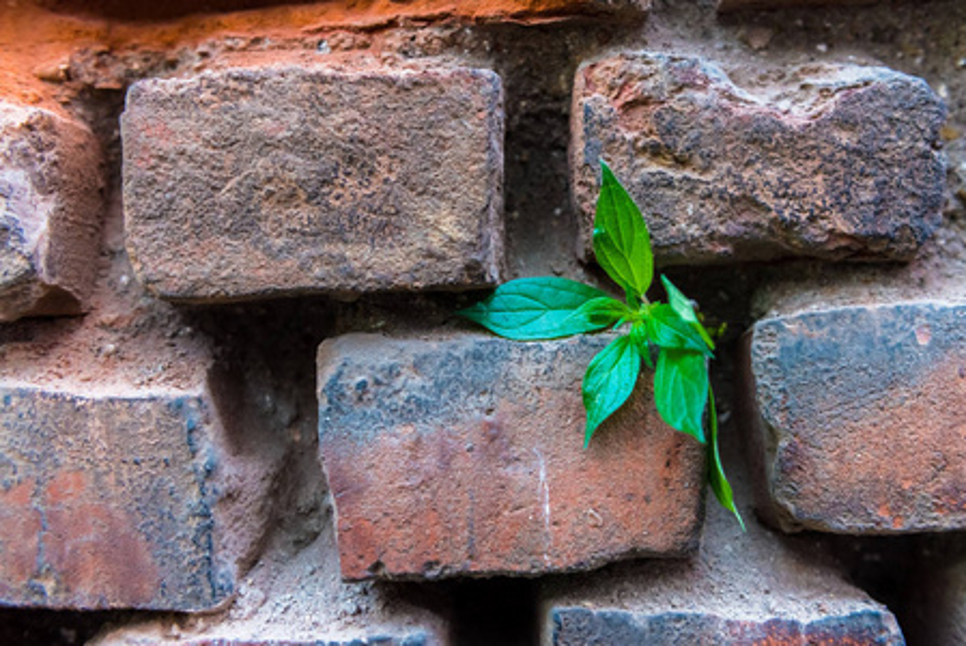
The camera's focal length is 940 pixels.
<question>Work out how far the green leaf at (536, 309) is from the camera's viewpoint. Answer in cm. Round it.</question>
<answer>approximately 30 centimeters</answer>
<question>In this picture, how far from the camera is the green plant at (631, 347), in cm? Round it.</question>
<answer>approximately 29 centimeters</answer>
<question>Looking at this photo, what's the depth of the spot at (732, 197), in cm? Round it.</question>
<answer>approximately 29 centimeters</answer>
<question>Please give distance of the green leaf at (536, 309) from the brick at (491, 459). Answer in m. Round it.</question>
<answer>approximately 0.05 meters</answer>
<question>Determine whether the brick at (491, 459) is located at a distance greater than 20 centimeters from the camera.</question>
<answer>yes</answer>
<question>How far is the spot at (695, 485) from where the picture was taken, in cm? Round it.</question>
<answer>approximately 29 centimeters</answer>
